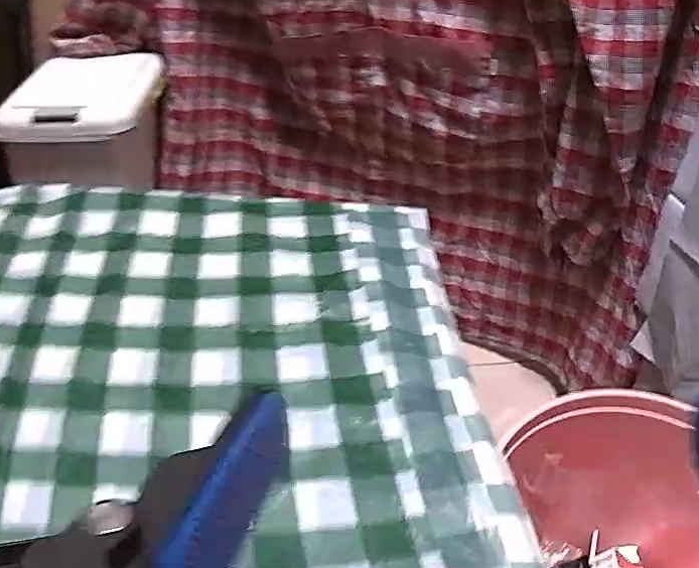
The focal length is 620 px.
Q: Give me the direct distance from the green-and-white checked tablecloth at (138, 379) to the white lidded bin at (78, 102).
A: about 16.6 inches
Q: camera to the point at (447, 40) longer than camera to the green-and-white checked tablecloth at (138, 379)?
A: yes
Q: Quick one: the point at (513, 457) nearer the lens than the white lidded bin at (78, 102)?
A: yes
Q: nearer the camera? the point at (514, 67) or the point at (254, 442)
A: the point at (254, 442)
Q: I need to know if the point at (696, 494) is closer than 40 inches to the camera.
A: yes
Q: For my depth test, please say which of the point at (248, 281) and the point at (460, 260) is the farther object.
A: the point at (460, 260)
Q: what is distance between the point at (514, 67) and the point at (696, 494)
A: about 19.8 inches
